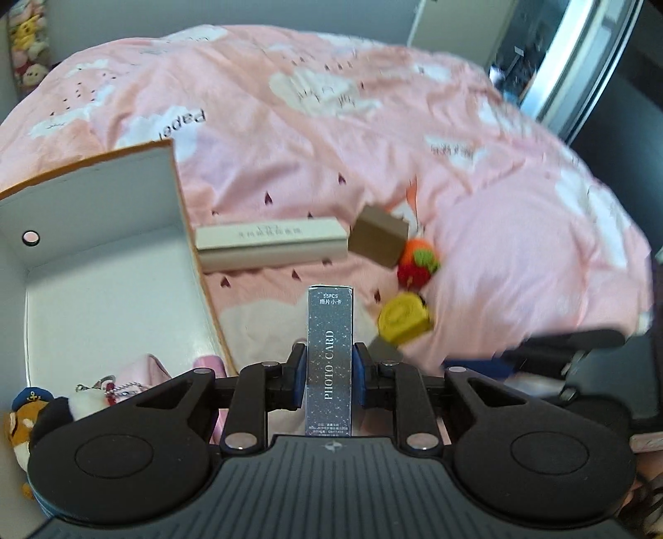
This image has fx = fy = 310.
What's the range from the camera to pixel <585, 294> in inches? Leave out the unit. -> 9.4
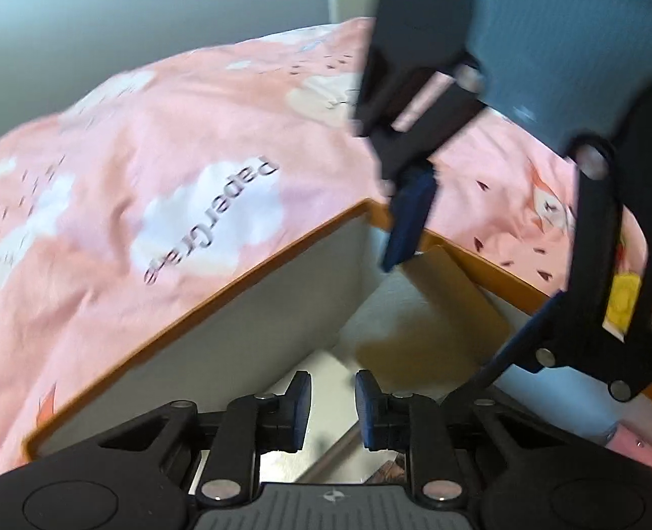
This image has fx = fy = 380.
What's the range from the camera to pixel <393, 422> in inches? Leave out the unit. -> 3.8
